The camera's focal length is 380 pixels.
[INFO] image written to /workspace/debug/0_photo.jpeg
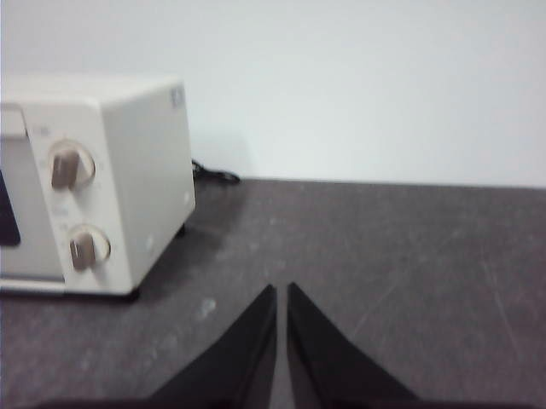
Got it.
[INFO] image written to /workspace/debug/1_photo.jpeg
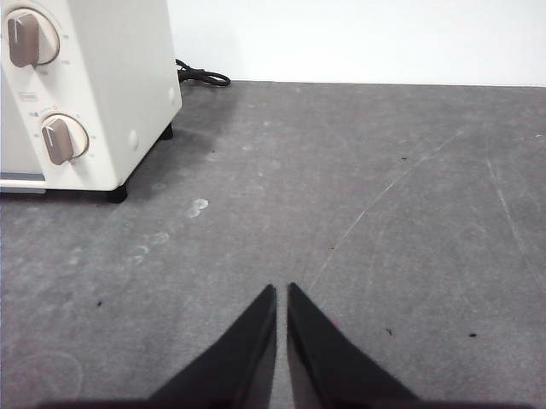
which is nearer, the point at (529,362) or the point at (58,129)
The point at (529,362)
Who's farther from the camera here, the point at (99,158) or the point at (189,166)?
The point at (189,166)
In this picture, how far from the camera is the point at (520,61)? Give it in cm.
63.6 cm
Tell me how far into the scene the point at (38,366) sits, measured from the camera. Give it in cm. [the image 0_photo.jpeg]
31.0 cm
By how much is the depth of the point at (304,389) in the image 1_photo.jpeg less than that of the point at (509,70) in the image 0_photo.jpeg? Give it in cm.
53.9 cm
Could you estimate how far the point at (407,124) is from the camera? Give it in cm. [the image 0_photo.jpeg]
67.4 cm
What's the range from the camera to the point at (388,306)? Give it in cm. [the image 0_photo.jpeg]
38.6 cm
